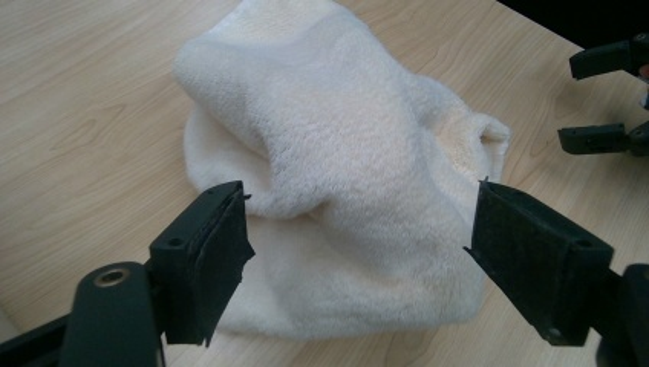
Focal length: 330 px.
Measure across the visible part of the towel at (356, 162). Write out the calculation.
Actual size ≈ 20.6 cm
Endpoints: (191, 178), (505, 148)
Size in the image = √((505 − 191)² + (178 − 148)²) = 315 px
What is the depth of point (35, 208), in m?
0.223
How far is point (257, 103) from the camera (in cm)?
14.5
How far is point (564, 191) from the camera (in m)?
0.271
